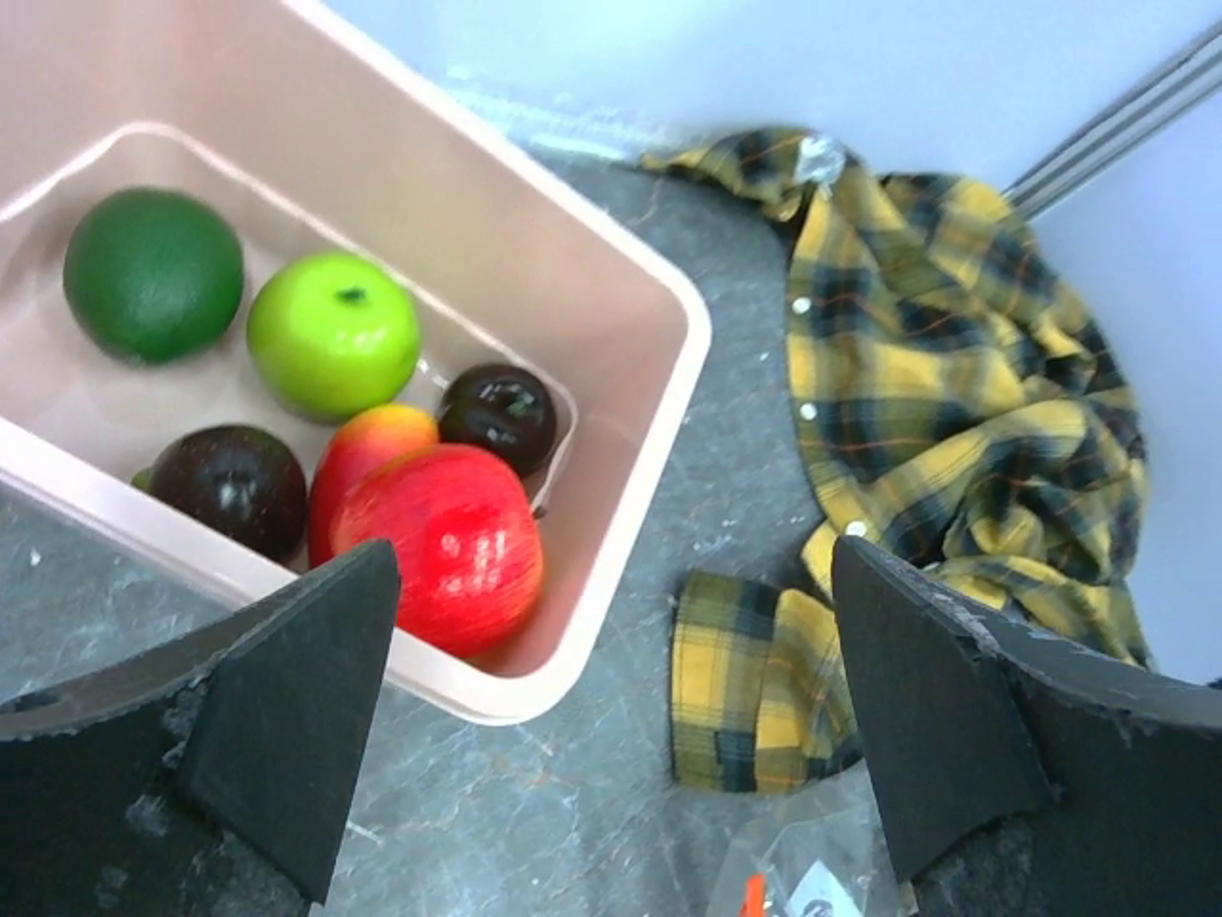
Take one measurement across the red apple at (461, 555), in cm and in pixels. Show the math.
Physical size ≈ 7.5 cm
Opposite edges: (386, 464), (519, 625)
Apparent size = √((519 - 386)² + (625 - 464)²) = 209 px
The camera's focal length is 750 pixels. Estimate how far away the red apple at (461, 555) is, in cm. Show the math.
Distance = focal length · physical size / apparent size = 750 · 7.5 / 209 = 26.9 cm
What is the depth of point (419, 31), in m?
0.454
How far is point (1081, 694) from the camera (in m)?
0.074
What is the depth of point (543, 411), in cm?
38.2
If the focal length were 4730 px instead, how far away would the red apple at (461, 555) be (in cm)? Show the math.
Distance = focal length · physical size / apparent size = 4730 · 7.5 / 209 = 169.7 cm
